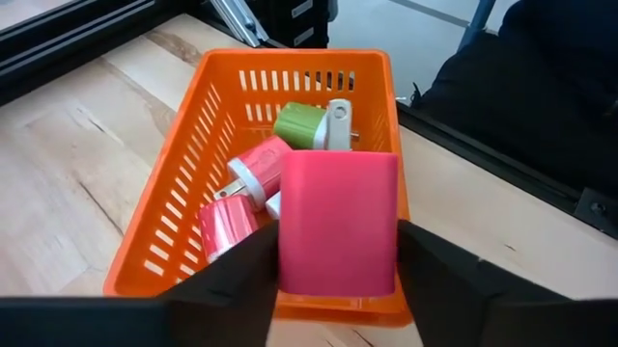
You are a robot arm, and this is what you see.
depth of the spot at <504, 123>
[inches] 18.2 inches
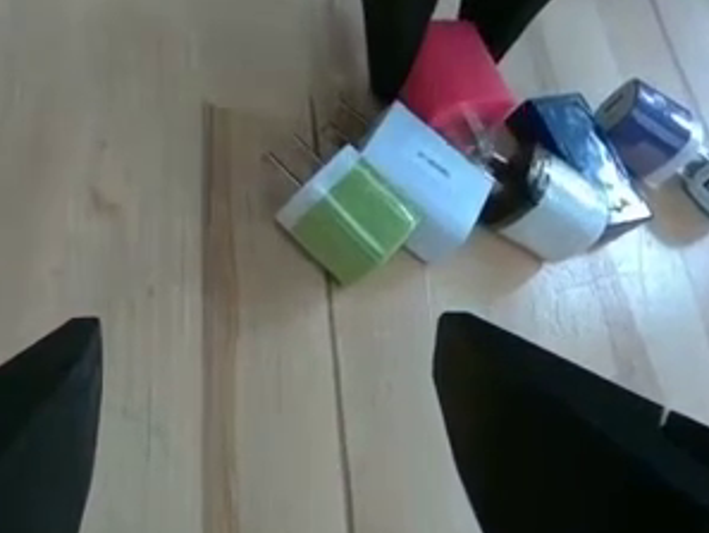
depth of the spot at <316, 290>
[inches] 10.2 inches
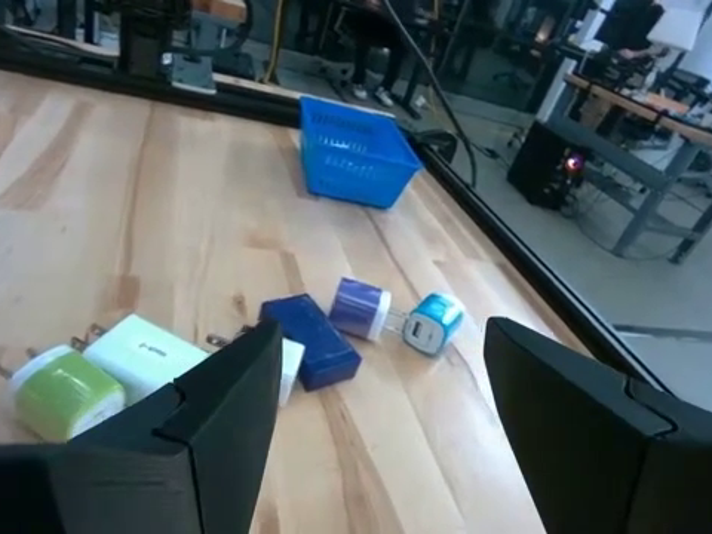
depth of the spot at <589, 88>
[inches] 134.8 inches
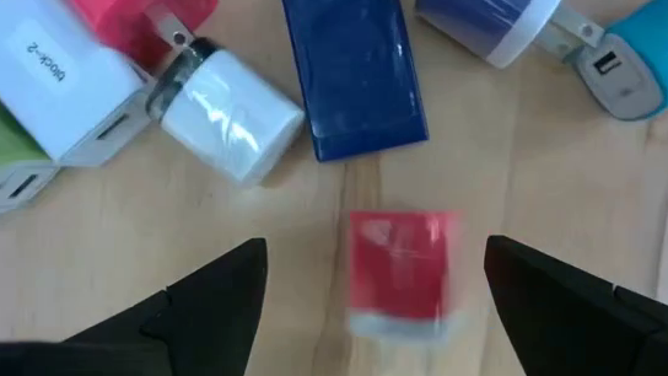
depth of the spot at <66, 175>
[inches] 5.6 inches
